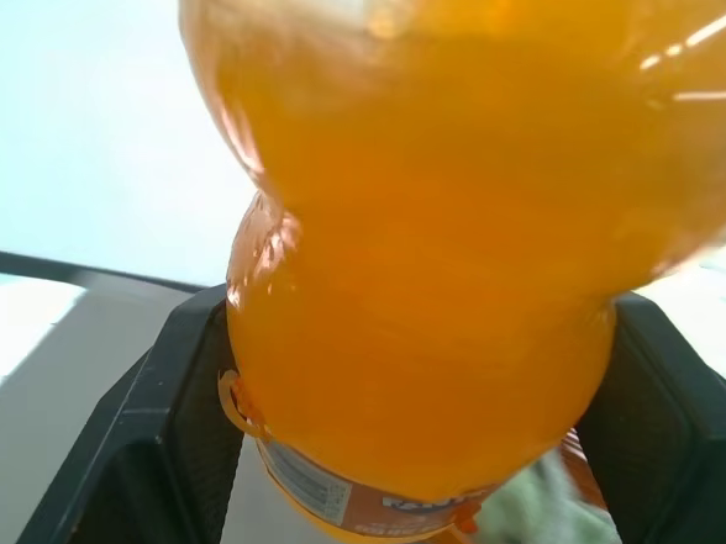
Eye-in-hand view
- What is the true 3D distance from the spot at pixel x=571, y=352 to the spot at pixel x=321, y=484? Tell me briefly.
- Approximately 41 mm.
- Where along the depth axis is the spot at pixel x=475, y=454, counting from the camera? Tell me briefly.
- Somewhere near 66 mm.
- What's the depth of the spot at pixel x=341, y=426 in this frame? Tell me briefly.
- I'd say 65 mm.
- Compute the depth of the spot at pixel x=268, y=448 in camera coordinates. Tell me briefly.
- Estimated at 74 mm.
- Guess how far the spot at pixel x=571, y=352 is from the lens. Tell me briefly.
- About 66 mm from the camera.
